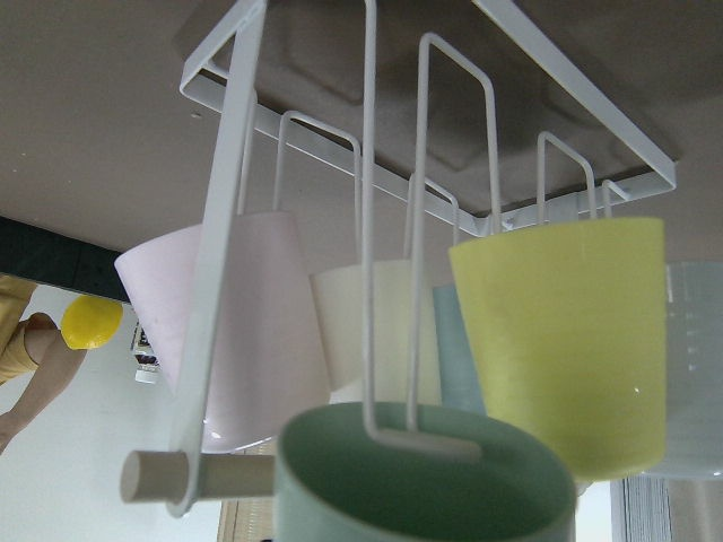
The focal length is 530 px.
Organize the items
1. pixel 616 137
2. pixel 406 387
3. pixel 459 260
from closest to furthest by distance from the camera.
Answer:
pixel 459 260 < pixel 406 387 < pixel 616 137

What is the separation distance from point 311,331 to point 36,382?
3.726ft

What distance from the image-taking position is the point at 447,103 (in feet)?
0.799

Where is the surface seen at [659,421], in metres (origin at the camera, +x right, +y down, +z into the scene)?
(0.093, 0.046, 0.163)

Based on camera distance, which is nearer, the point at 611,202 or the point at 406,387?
the point at 406,387

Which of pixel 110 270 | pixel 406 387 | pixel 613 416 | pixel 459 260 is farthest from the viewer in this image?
pixel 110 270

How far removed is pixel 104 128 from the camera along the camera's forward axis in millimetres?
294

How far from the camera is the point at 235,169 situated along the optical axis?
5.96 inches

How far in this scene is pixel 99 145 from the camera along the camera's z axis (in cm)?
31.4

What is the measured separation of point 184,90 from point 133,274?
10.5 centimetres

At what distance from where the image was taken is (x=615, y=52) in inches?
7.95

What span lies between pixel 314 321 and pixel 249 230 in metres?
0.045

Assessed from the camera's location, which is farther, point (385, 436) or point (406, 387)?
point (406, 387)

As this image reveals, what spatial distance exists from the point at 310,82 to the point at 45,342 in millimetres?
1136

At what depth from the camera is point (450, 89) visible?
9.19 inches

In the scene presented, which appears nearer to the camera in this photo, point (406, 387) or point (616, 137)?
point (406, 387)

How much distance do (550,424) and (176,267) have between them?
129mm

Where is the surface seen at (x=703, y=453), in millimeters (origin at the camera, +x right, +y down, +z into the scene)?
(126, 66, 194)

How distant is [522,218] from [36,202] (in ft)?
1.212

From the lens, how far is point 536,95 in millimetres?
231

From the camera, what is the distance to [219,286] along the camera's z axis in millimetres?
144

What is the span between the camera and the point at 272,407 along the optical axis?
0.181m

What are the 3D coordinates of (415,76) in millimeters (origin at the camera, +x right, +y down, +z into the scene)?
(23, -86, 227)
